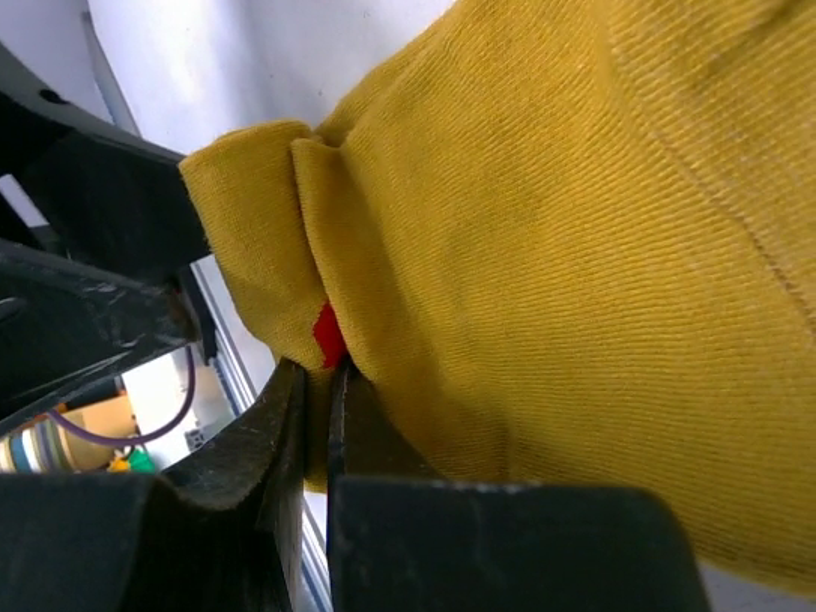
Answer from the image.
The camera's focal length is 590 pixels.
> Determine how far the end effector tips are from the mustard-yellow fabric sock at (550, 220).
8.0 centimeters
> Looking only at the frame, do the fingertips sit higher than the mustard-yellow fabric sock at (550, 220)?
no
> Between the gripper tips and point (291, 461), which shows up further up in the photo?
the gripper tips
